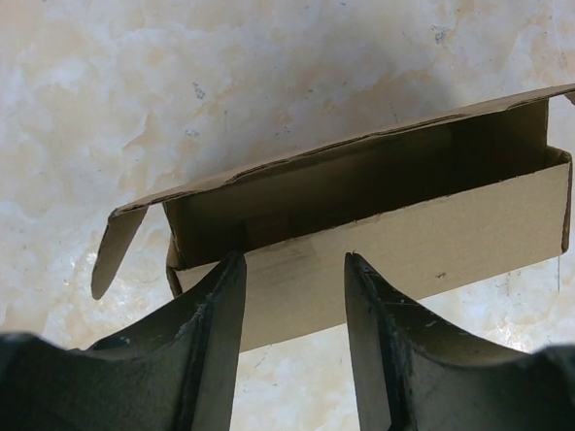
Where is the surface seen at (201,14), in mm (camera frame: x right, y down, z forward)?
(-50, -118, 243)

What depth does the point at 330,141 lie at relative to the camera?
0.264 m

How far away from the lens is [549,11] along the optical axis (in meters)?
0.264

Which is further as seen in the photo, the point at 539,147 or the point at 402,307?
the point at 539,147

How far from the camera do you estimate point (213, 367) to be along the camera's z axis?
0.090m

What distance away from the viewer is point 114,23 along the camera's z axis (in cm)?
23.9

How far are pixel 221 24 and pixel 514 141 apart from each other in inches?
6.83

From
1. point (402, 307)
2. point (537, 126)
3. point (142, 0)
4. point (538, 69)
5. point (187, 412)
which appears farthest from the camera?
point (538, 69)

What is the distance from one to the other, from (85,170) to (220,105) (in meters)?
0.090

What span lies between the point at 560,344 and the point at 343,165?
0.708 feet

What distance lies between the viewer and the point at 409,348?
7.1 centimetres

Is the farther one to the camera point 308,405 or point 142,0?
point 308,405

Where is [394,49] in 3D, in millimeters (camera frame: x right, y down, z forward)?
(67, -104, 259)

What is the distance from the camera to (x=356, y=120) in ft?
0.866

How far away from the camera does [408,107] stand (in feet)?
0.872

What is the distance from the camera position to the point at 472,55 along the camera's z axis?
0.264 m

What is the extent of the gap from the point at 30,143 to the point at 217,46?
0.124 m

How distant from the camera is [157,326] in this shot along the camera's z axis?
0.084m

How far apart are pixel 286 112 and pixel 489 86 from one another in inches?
5.29

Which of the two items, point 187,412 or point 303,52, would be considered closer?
point 187,412

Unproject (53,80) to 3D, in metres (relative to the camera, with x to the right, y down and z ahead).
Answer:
(-0.135, -0.078, 0.242)

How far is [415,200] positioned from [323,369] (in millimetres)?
132

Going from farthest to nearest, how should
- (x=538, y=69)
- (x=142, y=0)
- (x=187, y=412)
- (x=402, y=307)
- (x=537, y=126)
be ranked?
1. (x=538, y=69)
2. (x=142, y=0)
3. (x=537, y=126)
4. (x=402, y=307)
5. (x=187, y=412)
